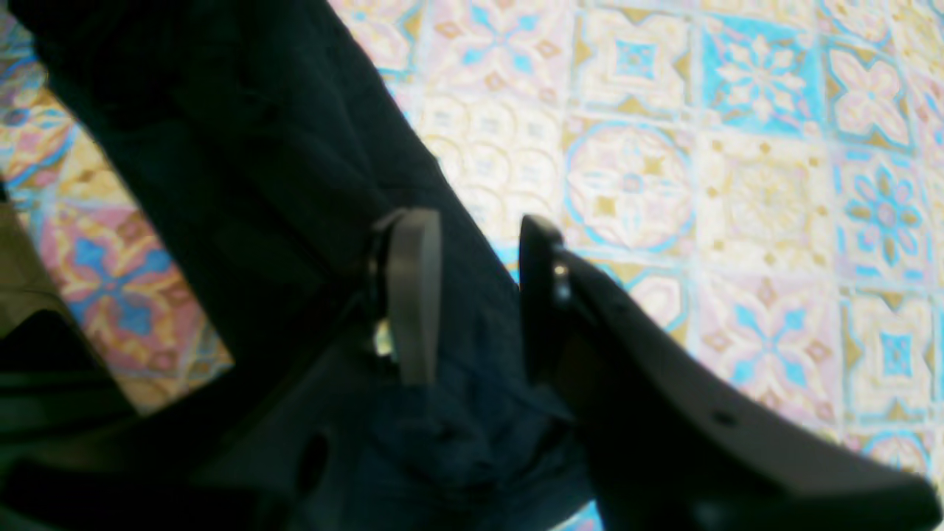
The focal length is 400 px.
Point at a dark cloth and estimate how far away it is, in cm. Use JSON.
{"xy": [227, 98], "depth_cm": 20.1}
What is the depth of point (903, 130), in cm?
27.9
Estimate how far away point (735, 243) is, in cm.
24.6
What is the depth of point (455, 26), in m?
0.253
